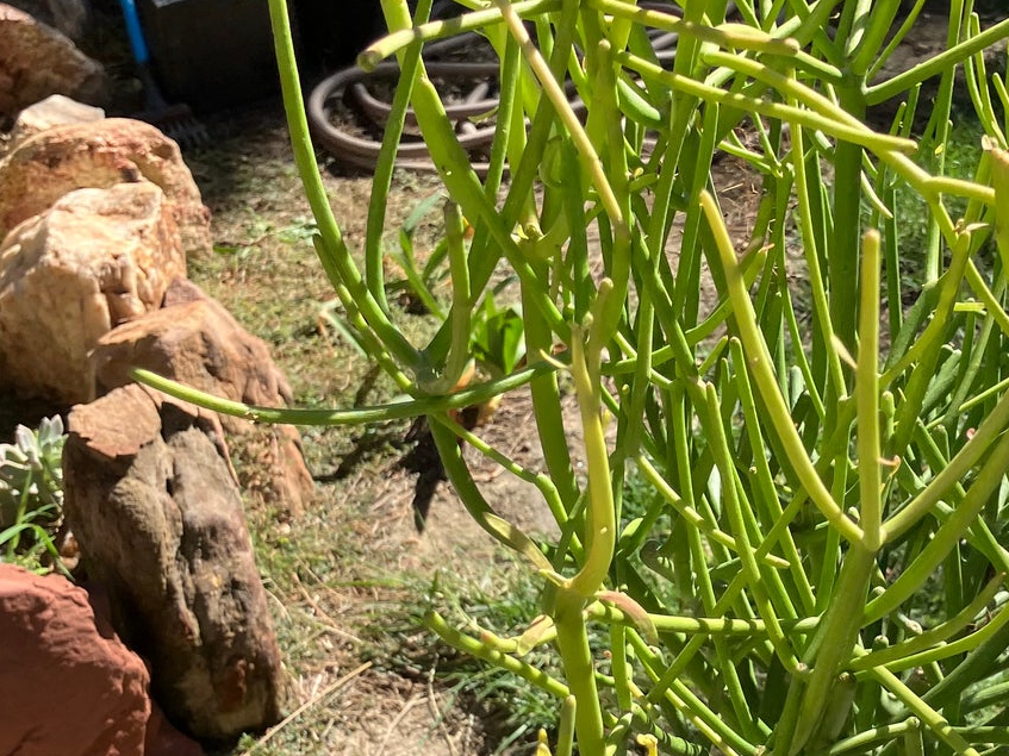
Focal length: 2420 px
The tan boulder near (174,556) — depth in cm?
301
